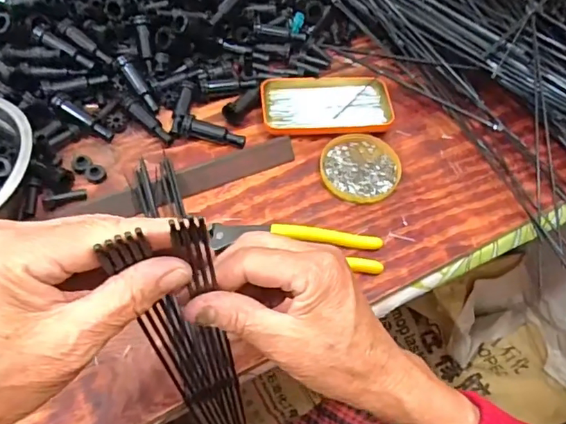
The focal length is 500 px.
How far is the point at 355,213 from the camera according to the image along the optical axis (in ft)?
1.677

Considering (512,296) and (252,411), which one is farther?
(512,296)

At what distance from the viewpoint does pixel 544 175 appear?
0.548 meters

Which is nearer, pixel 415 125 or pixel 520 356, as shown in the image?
pixel 415 125

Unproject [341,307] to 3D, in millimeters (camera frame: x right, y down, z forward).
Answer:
(32, 53, 277)

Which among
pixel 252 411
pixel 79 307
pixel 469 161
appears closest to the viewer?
pixel 79 307

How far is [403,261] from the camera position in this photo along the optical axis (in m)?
0.485

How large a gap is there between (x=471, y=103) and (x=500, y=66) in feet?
0.163

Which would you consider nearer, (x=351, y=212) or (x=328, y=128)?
(x=351, y=212)

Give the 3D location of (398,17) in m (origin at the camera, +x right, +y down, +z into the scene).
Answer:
(0.146, -0.245, 0.637)

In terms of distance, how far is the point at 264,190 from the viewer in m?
0.520

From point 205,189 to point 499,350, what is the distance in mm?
918

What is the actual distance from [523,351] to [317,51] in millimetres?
881

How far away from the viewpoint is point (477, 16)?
61.7 cm

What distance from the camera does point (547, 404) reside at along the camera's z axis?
114.8 centimetres

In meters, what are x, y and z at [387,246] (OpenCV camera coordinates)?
(0.103, 0.034, 0.494)

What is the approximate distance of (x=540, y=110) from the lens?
1.815ft

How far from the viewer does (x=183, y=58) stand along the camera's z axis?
1.946 ft

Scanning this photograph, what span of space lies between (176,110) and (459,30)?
35.1 centimetres

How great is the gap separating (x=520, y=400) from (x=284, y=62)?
103.0 cm

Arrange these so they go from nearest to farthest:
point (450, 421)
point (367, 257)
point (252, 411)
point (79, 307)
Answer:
point (79, 307)
point (450, 421)
point (367, 257)
point (252, 411)

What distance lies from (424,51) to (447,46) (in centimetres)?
2.7

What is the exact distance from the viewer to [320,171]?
53.2cm
